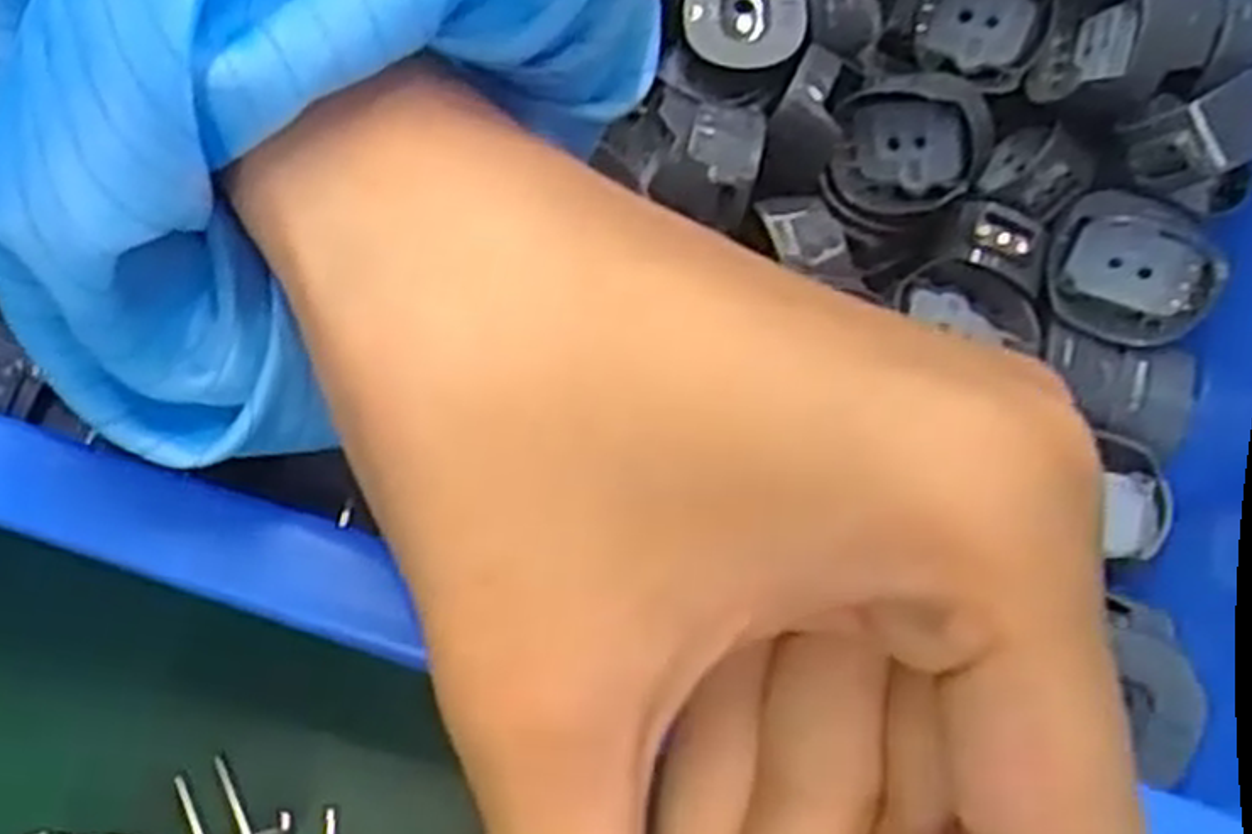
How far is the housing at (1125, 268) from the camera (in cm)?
24.2
